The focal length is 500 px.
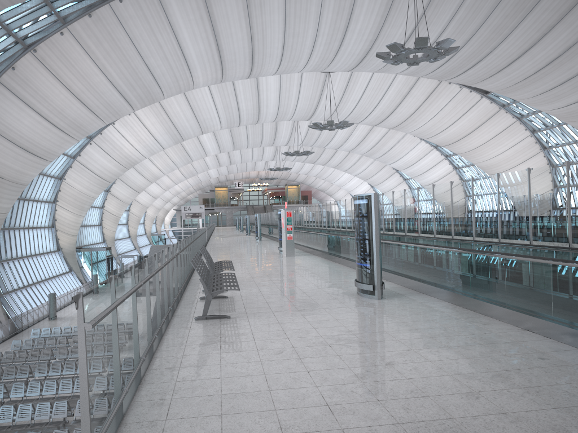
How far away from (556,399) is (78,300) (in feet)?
11.8

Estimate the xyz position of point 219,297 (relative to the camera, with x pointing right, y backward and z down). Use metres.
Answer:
(-1.32, -9.57, 1.55)

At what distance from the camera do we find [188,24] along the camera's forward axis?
2669cm

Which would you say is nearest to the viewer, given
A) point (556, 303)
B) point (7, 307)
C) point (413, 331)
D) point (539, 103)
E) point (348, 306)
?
point (556, 303)

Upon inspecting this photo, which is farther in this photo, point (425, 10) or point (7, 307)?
point (7, 307)

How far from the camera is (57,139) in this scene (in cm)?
2998

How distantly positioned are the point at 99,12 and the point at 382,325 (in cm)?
2344

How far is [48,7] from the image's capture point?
22299mm

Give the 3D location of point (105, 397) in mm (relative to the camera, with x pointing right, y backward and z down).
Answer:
(-1380, -3760, 1359)

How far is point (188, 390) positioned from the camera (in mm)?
4418

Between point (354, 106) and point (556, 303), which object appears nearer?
point (556, 303)

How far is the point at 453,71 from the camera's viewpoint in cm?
3506

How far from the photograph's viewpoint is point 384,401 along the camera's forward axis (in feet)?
13.1

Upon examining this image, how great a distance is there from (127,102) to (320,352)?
94.1ft

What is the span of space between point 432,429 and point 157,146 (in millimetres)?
48036

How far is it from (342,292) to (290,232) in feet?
32.1

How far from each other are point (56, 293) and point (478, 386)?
142ft

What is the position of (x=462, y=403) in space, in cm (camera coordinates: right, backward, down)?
(135, -389, 145)

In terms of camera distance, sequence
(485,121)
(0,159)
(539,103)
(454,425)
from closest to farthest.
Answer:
(454,425)
(0,159)
(539,103)
(485,121)

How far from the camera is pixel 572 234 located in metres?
7.65

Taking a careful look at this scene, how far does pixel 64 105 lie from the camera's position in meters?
27.9

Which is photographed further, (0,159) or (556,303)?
(0,159)

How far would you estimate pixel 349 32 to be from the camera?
98.2ft
